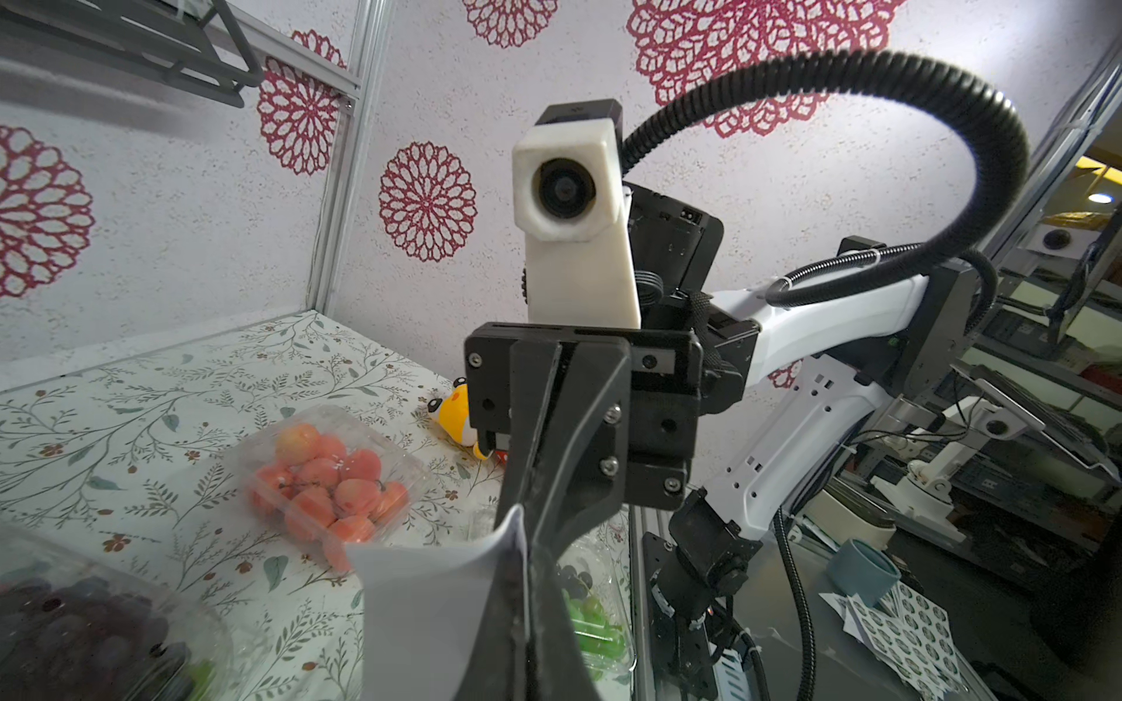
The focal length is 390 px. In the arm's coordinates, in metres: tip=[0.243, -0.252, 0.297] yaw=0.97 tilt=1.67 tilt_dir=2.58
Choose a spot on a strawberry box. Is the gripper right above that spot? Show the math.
Strawberry box: pixel (328, 479)
Going straight down, the gripper lands: below the image
Offset right in the image ≈ -0.135 m
Offset up in the image ≈ 0.258 m
Image right, in the arm's axes = (cos(yaw), sin(yaw)) = (cos(0.97), sin(0.97)) = (0.565, 0.825)
Image up, in the arm's axes = (-sin(yaw), cos(yaw)) = (-0.825, 0.565)
Move = offset right × image right + offset up × image up = -0.135 × (0.565, 0.825) + 0.258 × (-0.825, 0.565) = (-0.289, 0.034) m
New position = tip + move = (0.243, -0.252) + (-0.289, 0.034) = (-0.046, -0.218) m
Distance to move = √((-0.289)² + 0.034²) = 0.291 m
Lined up (within 0.02 m)? 0.291 ≥ 0.02, so no
